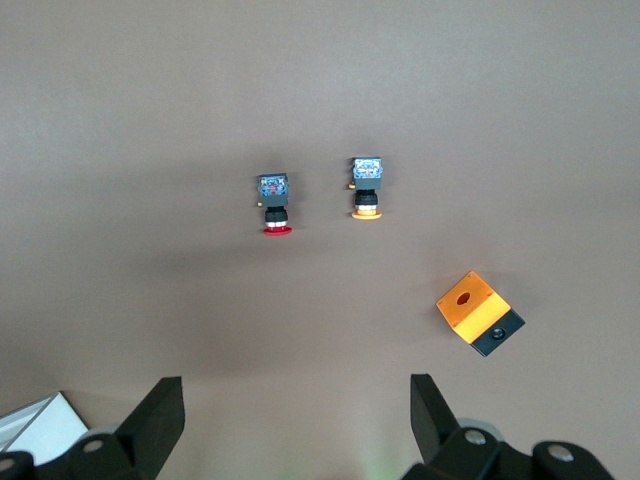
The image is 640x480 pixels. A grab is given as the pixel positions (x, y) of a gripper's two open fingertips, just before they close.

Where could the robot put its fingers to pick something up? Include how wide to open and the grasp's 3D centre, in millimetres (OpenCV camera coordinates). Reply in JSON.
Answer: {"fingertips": [[252, 205], [296, 201]], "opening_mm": 57, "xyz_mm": [-63, -50, 506]}

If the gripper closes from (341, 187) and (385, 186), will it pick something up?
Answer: Yes

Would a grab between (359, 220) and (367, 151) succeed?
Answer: Yes

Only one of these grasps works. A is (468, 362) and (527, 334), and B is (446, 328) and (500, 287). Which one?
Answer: B

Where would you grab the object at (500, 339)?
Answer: [[453, 333], [515, 304]]

